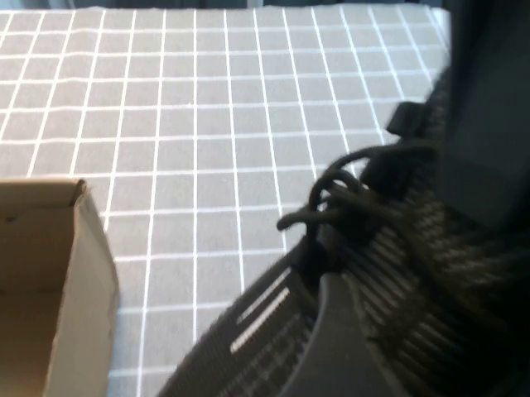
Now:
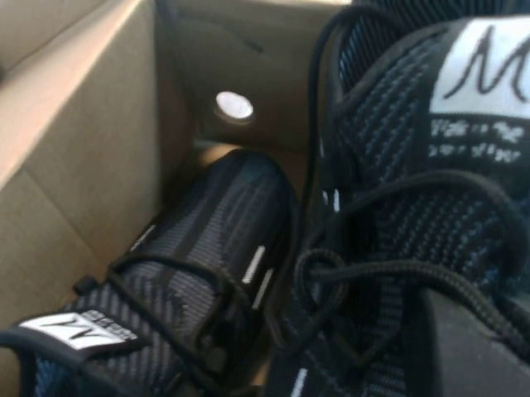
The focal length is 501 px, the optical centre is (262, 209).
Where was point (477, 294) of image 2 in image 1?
on the gripper
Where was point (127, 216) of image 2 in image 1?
out of view
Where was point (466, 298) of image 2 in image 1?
on the gripper
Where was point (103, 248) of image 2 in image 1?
out of view
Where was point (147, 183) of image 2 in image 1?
out of view
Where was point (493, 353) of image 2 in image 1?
on the gripper
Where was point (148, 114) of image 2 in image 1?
out of view
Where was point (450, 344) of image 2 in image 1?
on the gripper
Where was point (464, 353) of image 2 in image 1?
on the gripper
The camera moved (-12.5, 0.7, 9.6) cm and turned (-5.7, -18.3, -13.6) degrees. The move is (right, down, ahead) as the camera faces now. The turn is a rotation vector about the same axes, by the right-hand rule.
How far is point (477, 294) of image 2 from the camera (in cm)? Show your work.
Same point in image 1: it moves with the camera, so can't triangulate
Estimated depth ≈ 9.5 cm
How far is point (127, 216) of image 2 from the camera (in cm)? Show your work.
Same point in image 1: out of view, so can't triangulate
Estimated depth ≈ 27.3 cm
